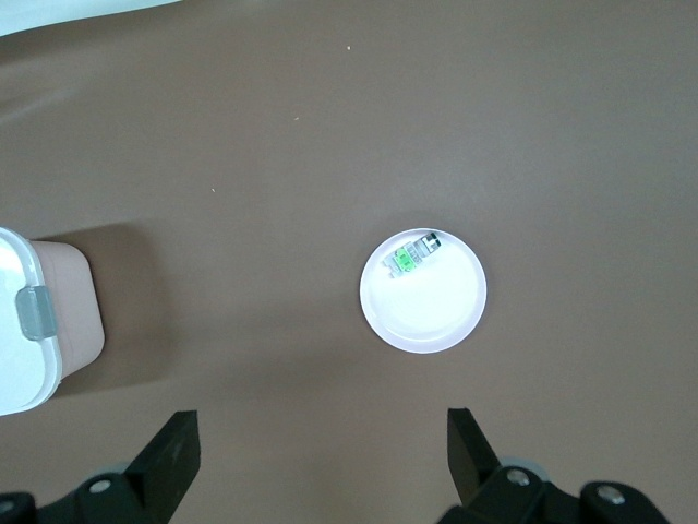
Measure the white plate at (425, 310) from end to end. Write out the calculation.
Real size ≈ 18.4 cm
Opposite edges: (423, 228), (423, 353)
Size in the image = 353 - 228 = 125 px
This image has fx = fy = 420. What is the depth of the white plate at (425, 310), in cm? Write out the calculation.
Depth = focal length · real size / size in the image = 420 · 18.4 / 125 = 61.8 cm
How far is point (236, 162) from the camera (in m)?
0.643
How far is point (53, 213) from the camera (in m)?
0.666
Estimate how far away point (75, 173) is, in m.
0.660
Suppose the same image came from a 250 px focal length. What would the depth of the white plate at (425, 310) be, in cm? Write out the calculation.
Depth = focal length · real size / size in the image = 250 · 18.4 / 125 = 36.8 cm
